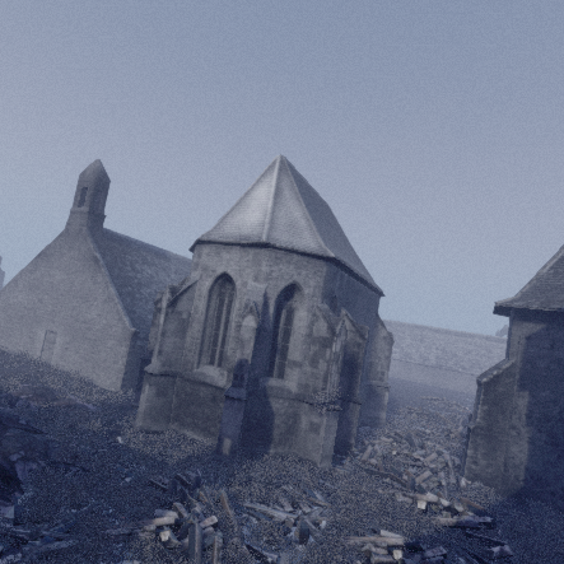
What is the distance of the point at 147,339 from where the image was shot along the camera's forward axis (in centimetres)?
2160

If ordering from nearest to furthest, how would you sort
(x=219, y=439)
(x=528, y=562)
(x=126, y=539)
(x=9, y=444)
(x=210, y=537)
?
(x=126, y=539) → (x=210, y=537) → (x=9, y=444) → (x=528, y=562) → (x=219, y=439)

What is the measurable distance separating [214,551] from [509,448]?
13743mm

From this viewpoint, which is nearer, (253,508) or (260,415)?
(253,508)

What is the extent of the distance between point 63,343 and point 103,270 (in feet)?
16.7

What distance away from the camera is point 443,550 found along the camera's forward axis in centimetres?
980

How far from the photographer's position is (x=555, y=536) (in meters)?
13.0

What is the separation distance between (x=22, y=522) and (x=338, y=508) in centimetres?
758

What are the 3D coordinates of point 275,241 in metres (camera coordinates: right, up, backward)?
(-0.32, 1.49, -14.92)

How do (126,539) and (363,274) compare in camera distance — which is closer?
(126,539)

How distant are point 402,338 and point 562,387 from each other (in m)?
56.0

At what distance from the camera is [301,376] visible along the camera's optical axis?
15.2 m

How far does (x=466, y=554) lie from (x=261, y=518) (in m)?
5.06

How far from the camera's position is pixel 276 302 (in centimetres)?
1520

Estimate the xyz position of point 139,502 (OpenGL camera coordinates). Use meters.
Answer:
(-3.35, -5.12, -9.19)

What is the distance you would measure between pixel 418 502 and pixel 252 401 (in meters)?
5.67

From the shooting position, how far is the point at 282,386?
15.1 m

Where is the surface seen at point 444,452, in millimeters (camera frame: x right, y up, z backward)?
(7947, -8503, -21607)

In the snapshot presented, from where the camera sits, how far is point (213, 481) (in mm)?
11443

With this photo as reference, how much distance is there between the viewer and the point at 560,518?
1415 centimetres

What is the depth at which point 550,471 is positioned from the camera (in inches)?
613

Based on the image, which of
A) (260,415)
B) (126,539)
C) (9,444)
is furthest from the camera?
(260,415)

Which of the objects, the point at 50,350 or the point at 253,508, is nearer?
the point at 253,508
